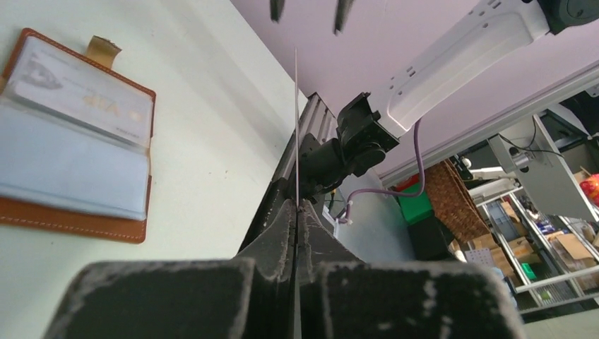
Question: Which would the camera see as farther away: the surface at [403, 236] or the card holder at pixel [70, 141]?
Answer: The surface at [403, 236] is more distant.

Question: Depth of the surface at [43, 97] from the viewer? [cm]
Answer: Depth: 20.6 cm.

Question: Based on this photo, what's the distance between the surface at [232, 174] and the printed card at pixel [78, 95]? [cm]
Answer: The distance is about 16.1 cm.

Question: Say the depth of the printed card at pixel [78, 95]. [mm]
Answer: Depth: 227 mm.

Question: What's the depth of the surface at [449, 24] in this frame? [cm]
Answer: Roughly 62.6 cm.

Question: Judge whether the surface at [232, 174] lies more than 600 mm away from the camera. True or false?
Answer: False

